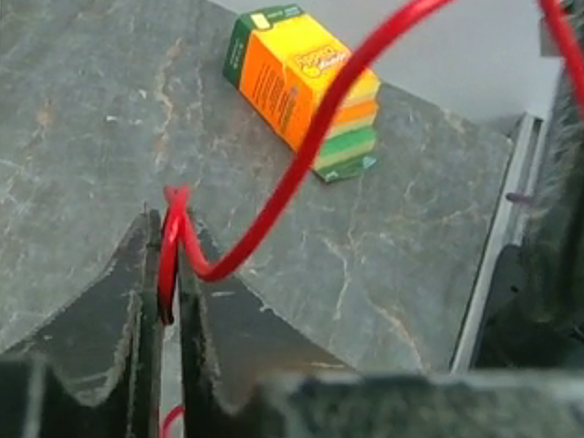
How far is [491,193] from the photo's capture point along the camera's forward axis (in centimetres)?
68.9

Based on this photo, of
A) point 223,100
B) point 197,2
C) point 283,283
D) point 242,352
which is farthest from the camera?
point 197,2

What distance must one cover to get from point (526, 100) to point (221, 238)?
15.32 inches

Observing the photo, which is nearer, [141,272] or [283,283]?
[141,272]

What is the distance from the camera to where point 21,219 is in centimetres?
51.4

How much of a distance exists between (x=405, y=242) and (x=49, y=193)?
285 mm

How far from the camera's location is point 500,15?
0.731 meters

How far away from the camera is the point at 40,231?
1.684 ft

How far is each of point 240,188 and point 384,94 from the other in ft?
0.723

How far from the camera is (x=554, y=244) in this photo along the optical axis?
97 millimetres

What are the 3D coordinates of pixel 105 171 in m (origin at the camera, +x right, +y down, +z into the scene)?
(-0.148, -0.038, 0.571)

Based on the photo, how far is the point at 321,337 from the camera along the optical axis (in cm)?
53.0

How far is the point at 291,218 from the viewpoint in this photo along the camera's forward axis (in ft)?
1.955

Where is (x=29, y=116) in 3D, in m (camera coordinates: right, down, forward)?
(-0.218, -0.084, 0.583)

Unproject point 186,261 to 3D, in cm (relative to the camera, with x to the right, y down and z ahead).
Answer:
(-1.7, 0.7, 11.8)

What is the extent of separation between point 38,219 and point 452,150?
15.44 inches

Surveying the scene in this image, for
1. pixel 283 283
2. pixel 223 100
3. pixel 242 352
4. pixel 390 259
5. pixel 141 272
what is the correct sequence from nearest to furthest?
pixel 242 352
pixel 141 272
pixel 283 283
pixel 390 259
pixel 223 100

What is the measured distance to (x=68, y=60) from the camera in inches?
25.41

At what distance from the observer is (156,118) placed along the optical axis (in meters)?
0.627

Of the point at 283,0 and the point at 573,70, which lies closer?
the point at 573,70

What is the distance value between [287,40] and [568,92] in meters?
0.559

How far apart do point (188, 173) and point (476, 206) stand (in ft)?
0.839
